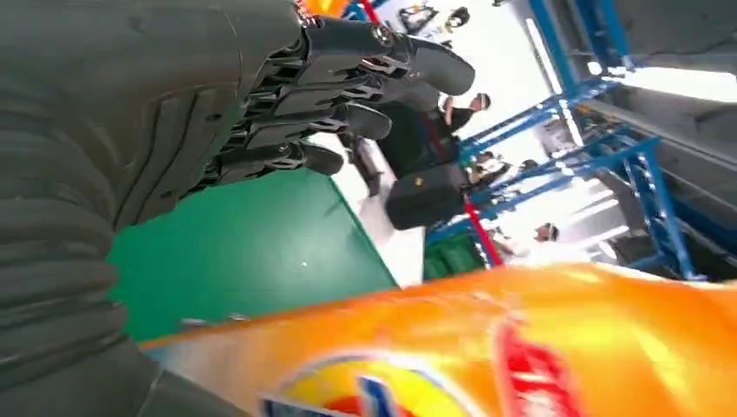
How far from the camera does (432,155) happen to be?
7.722ft

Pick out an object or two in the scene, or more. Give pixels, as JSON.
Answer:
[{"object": "bottle", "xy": [521, 348]}]
